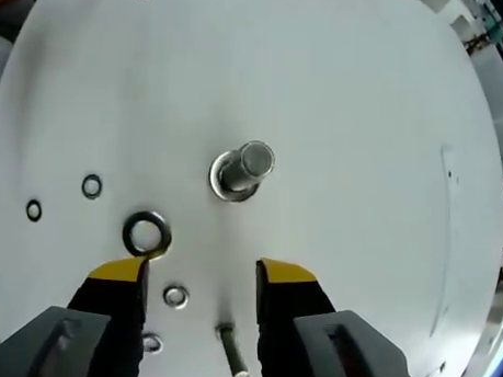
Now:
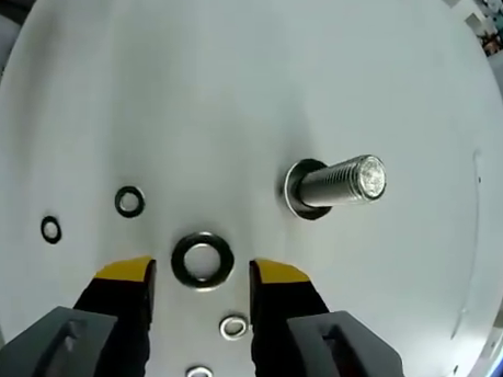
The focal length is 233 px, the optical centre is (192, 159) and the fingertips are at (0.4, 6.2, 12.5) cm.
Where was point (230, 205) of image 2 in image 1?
[169, 190]
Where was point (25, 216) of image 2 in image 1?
[15, 200]
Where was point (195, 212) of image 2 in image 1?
[140, 195]
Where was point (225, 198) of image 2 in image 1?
[163, 185]
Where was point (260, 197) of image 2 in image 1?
[191, 184]
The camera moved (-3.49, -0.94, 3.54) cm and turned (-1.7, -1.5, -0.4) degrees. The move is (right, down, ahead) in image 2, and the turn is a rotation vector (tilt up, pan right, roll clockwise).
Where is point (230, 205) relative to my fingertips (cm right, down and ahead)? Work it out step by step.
Match in image 1: (169, 190)
Lens distortion: small
Corrected for the turn = (169, 190) rotated by (1.7, 1.5, 0.4) degrees = (175, 183)
Shift in x = 175 − 230 = -55 px
Pixels from centre = 175 − 192 = -17 px
Depth = (focal length × move right − pixels from centre × move ahead) / shift = (233 × (-3.49) − (-17) × 3.54) / (-55) = (-813.17 − (-60.18)) / (-55) = -752.99 / (-55) = 13.7 cm
Right of the camera = (x − centre x) × depth / focal length = (230 − 192) × 13.7 / 233 = 2.2 cm
Down from the camera = (y − centre y) × depth / focal length = (205 − 159) × 13.7 / 233 = 2.7 cm
From the fingertips = (right, down, depth) − fingertips = (2.2, 2.7, 13.7) − (0.4, 6.2, 12.5) = (1.8, -3.5, 1.2) cm
Would the fingertips close on that exact spot? no
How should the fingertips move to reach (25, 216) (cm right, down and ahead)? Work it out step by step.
Match in image 1: (15, 200)
Lens distortion: large, but it mostly cancels out here
Corrected for the turn = (15, 200) rotated by (1.7, 1.5, 0.4) degrees = (25, 191)
Shift in y = 191 − 216 = -25 px
Pixels from centre = 191 − 159 = 32 px
Depth = (focal length × move down − pixels from centre × move ahead) / shift = (233 × (-0.94) − 32 × 3.54) / (-25) = (-219.02 − 113.28) / (-25) = -332.3 / (-25) = 13.3 cm
Right of the camera ≈ -12.0 cm
Down from the camera ≈ 4.1 cm
From the fingertips = (right, down, depth) − fingertips = (-12.0, 4.1, 13.3) − (0.4, 6.2, 12.5) = (-12.4, -2.1, 0.8) cm
Would the fingertips close on that exact spot? no
